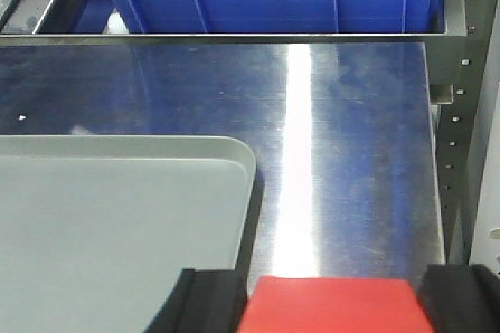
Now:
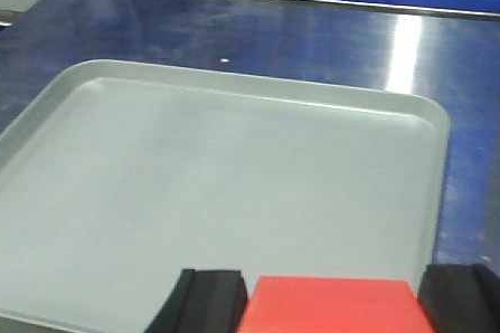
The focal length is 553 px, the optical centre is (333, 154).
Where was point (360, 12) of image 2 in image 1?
[177, 46]
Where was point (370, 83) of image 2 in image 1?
[185, 125]
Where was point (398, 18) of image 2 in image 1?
[218, 48]
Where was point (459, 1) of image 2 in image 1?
[282, 24]
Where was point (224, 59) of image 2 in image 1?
[21, 117]
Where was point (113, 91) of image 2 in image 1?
out of view
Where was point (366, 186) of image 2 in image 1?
[166, 249]
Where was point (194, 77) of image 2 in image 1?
out of view
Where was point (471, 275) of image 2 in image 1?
on the gripper
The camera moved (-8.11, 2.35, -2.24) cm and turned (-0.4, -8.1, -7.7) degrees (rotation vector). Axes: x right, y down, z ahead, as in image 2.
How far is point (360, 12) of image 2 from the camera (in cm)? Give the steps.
Match in image 1: (177, 46)
Lens distortion: small
With the camera's turn undone = (177, 46) rotated by (0.4, 8.1, 7.7) degrees = (274, 31)
Disparity in x = 274 - 360 = -86 px
Pixels from centre = 274 - 333 = -59 px
Depth = (focal length · move right - pixels from centre · move ahead) / disparity = (553 · (-8.11) - (-59) · (-2.24)) / (-86) = (-4484.83 - 132.16) / (-86) = -4616.99 / (-86) = 53.7 cm
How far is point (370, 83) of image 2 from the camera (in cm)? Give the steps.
Match in image 1: (185, 125)
Lens distortion: small
With the camera's turn undone = (185, 125) rotated by (0.4, 8.1, 7.7) degrees = (271, 108)
Disparity in x = 271 - 370 = -99 px
Pixels from centre = 271 - 333 = -62 px
Depth = (focal length · move right - pixels from centre · move ahead) / disparity = (553 · (-8.11) - (-62) · (-2.24)) / (-99) = (-4484.83 - 138.88) / (-99) = -4623.71 / (-99) = 46.7 cm
